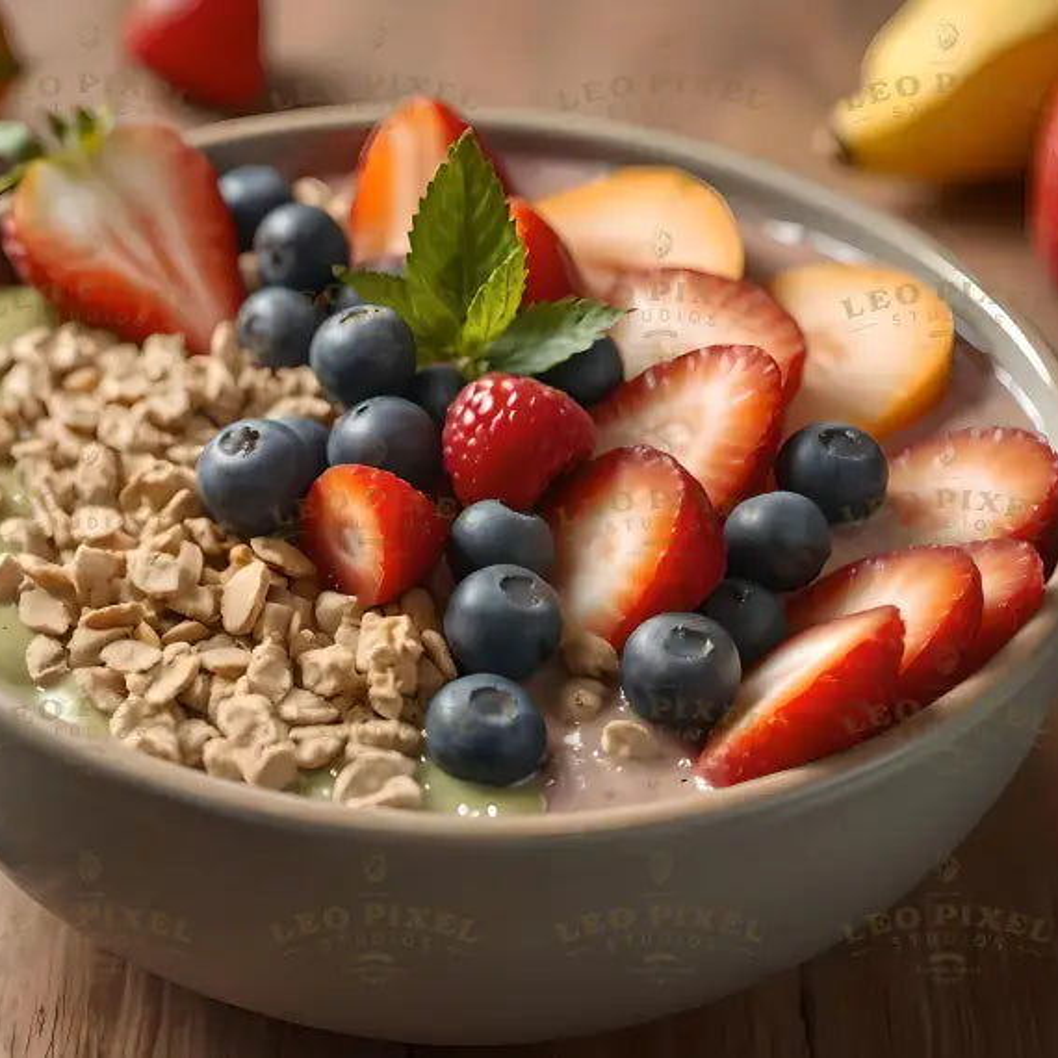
camera-nearest of the mint sprig and the bowl rim = bowl rim
the blueberry at (x=680, y=672) depth estimate (centimetres) = 36.9
the smoothie bowl camera depth (centimetres) = 39.0
the strawberry half with white core at (x=121, y=229) distance from viewpoint (centimetres) = 43.7
